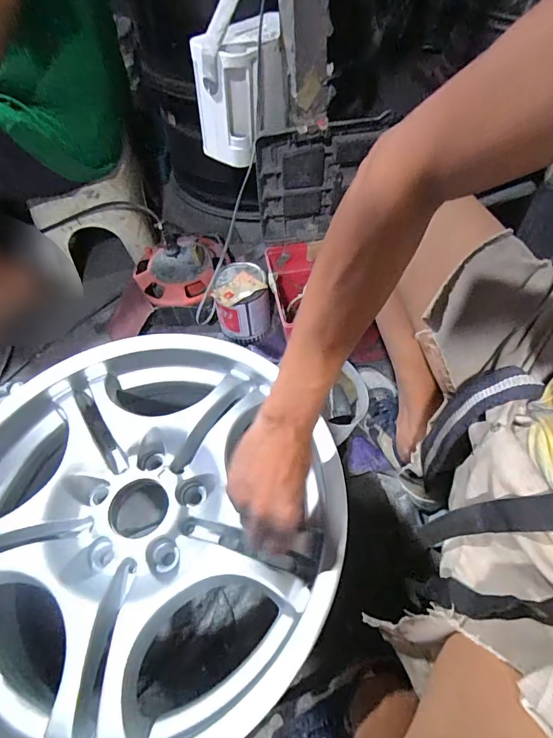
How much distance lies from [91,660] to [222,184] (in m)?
0.920

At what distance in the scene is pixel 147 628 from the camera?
15.82 inches

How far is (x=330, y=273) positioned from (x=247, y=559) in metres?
0.295

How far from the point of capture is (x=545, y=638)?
26.6 centimetres

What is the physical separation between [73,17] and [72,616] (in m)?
0.865

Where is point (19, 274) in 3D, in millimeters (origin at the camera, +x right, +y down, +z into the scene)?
(-506, -187, 813)

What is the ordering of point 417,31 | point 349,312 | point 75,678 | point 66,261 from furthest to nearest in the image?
point 417,31 → point 66,261 → point 75,678 → point 349,312

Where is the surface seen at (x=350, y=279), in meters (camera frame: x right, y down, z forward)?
(0.061, -0.073, 0.331)

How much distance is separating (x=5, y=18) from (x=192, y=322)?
0.497 meters

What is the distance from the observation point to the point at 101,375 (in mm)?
578

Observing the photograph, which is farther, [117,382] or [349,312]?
[117,382]

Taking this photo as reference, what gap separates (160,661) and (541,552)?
0.491 m

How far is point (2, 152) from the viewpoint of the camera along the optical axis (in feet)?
2.083

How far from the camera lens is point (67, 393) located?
1.846 ft

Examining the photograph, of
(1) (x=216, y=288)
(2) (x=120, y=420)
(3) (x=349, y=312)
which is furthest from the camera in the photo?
(1) (x=216, y=288)

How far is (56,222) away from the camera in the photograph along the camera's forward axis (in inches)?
30.82

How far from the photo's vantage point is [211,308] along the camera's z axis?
2.607ft

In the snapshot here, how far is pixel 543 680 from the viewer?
218mm

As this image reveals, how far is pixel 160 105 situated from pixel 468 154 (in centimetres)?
87.9

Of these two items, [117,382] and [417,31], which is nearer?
[117,382]

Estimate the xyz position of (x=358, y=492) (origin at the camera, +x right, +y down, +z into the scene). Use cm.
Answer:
(13.3, 20.1, 66.7)

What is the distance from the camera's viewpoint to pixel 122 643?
1.324ft

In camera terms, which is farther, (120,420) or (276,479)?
(120,420)
